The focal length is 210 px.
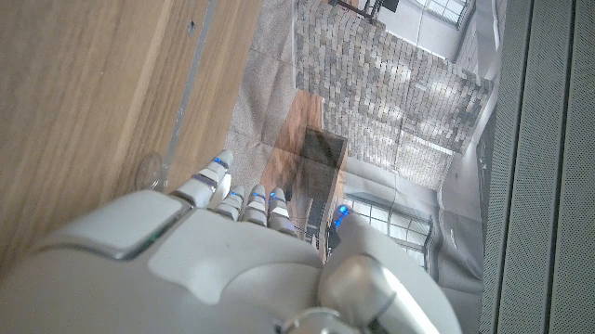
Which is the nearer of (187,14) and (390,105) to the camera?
(187,14)

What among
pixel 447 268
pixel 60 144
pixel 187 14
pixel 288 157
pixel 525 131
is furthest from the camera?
pixel 525 131

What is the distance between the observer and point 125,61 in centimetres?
14.8

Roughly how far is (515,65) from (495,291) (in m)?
1.323

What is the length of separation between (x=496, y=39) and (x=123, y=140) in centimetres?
112.1

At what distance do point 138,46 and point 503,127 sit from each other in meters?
1.890

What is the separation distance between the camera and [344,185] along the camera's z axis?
57.3 cm

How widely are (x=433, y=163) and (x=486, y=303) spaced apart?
46.58 inches

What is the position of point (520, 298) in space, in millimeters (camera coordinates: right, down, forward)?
(1192, 615, 1083)

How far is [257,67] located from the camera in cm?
55.3

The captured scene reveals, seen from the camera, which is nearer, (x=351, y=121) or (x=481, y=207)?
(x=351, y=121)

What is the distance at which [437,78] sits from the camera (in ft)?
2.196

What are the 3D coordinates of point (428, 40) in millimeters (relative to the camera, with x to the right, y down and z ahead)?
(450, -407, 688)

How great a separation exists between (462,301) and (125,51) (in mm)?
884

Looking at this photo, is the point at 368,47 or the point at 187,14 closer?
the point at 187,14

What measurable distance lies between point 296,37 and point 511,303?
1631 mm

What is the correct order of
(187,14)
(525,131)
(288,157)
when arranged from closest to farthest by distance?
(187,14) < (288,157) < (525,131)

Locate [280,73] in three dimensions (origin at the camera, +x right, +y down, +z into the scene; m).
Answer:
(-0.036, -0.250, 0.565)

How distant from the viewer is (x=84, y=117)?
0.416 ft

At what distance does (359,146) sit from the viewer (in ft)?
1.925

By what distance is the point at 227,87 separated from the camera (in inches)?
16.18

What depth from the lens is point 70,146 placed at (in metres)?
0.122

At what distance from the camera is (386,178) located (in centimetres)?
58.9
